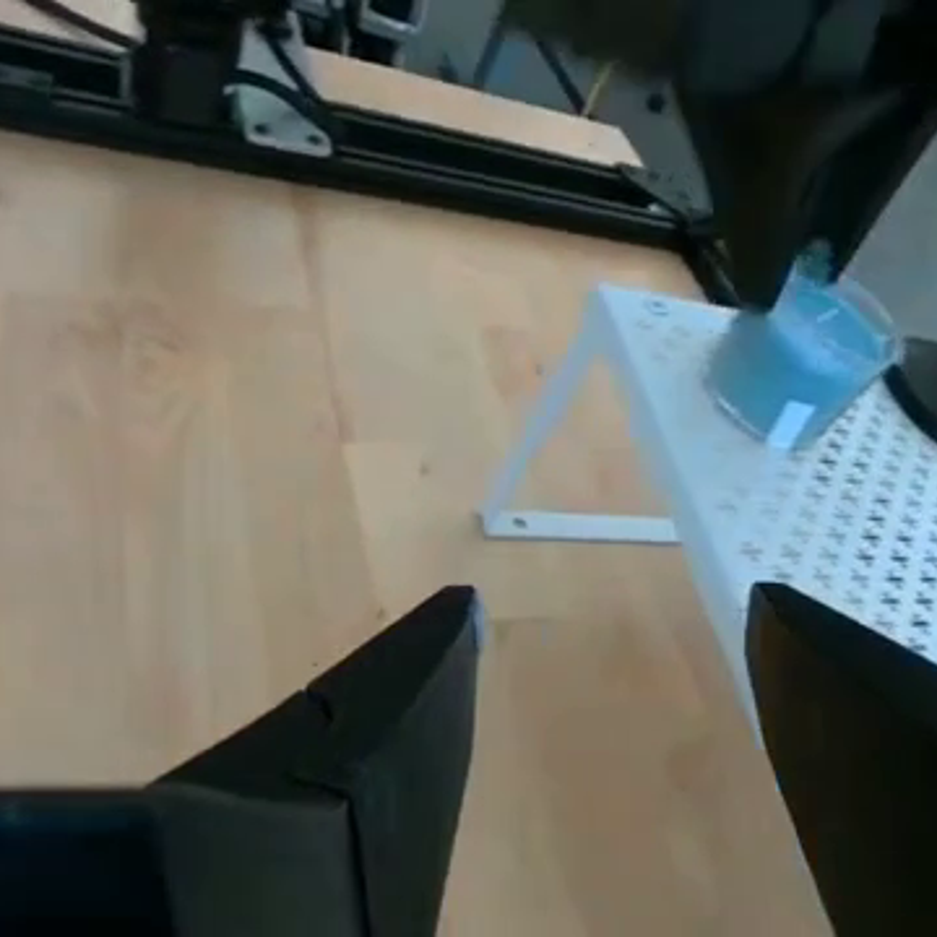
(1) Find the rack. Give the pixel, then the depth in mm.
Solution: (x=891, y=532), 279 millimeters
